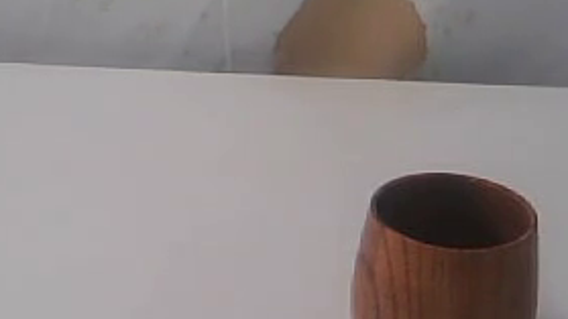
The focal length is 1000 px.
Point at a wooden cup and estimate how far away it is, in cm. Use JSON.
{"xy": [444, 279], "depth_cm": 38.1}
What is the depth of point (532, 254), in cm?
39.6
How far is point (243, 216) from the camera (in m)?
0.555
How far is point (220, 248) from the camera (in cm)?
52.3
